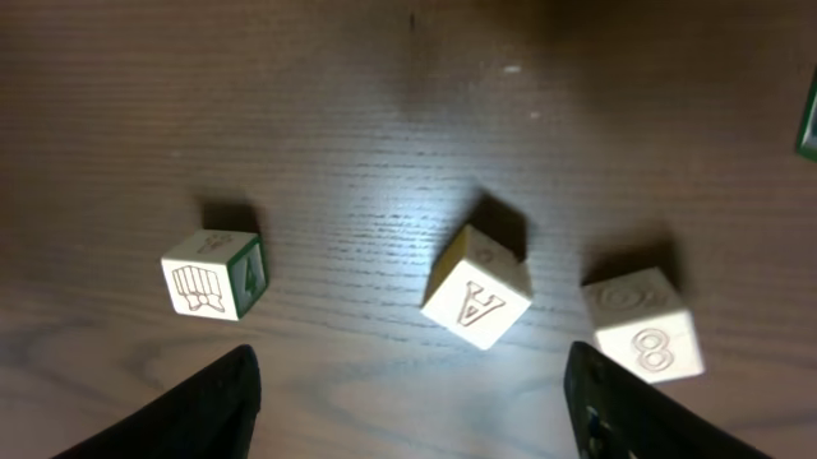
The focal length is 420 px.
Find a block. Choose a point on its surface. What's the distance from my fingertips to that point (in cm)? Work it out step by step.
Where the fingertips would meet: at (403, 379), depth ~ 9.5 cm
Block: at (213, 267), depth ~ 16.4 cm
Forward = object depth - fingertip depth = 16.4 - 9.5 = 6.9 cm
Right of the fingertips ~ -7.6 cm
Down from the fingertips ~ -1.9 cm
Straight-line distance = sqrt(forward**2 + right**2 + down**2) = sqrt(6.9**2 + (-7.6)**2 + (-1.9)**2) = 10.4 cm
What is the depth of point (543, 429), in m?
0.209
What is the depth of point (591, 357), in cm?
8.4
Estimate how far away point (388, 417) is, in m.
0.225
